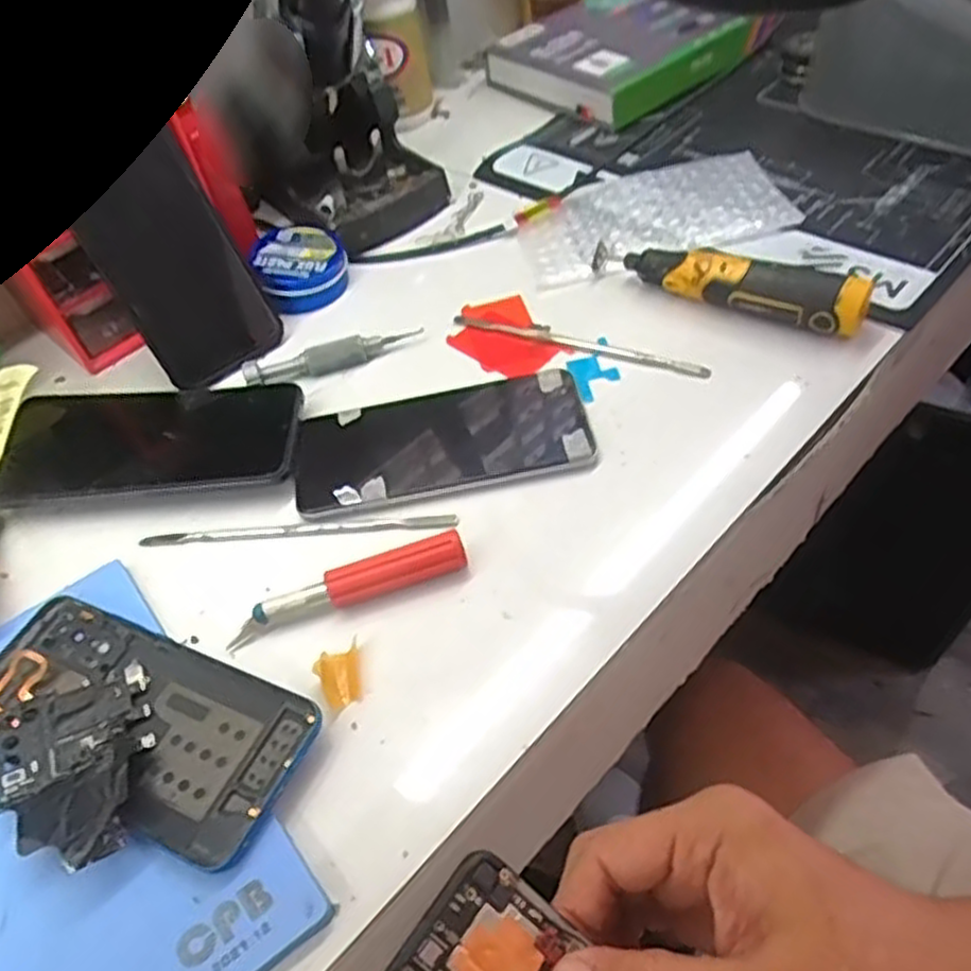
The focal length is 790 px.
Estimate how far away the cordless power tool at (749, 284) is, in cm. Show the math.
Edges: (591, 263), (868, 309)
Real span across the line of sight ≈ 16.7 cm
Apparent span = sqrt((868 - 591)^2 + (309 - 263)^2) = 281 px
Depth = focal length * real span / apparent span = 790 * 16.7 / 281 = 47.0 cm
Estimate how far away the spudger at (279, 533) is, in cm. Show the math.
Edges: (139, 539), (458, 519)
Real span across the line of sight ≈ 16.5 cm
Apparent span = sqrt((458 - 139)^2 + (539 - 519)^2) = 320 px
Depth = focal length * real span / apparent span = 790 * 16.5 / 320 = 40.7 cm
